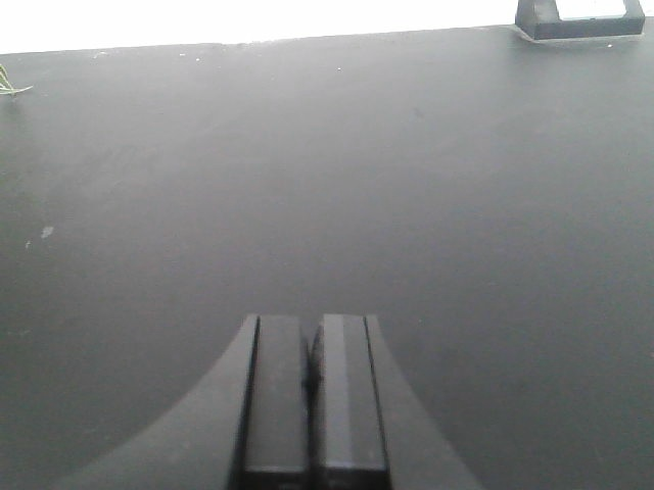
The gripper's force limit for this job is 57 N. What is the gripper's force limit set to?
The gripper's force limit is set to 57 N.

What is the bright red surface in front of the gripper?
It's dark grey, not red

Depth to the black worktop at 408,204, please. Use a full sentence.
The black worktop at 408,204 has a depth from the camera of 39.7 centimetres.

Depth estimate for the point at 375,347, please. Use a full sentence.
Relative to the camera, the point at 375,347 sits at a depth of 10.1 centimetres.

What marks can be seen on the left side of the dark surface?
Small pale specks

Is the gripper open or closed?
Closed, or nearly so

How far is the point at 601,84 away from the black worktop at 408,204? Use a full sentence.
The real-world distance between the point at 601,84 and the black worktop at 408,204 is approximately 33.3 centimetres.

